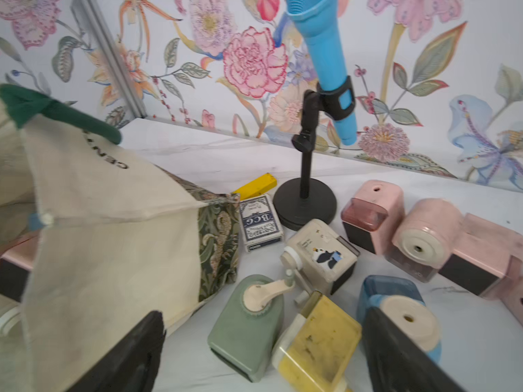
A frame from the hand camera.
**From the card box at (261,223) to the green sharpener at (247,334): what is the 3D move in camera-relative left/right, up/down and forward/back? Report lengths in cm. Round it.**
left: 1cm, then down: 8cm, then back: 15cm

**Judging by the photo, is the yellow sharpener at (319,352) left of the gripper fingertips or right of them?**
right

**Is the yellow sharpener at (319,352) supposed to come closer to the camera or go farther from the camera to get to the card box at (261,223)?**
farther

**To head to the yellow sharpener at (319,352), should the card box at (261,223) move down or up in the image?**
down

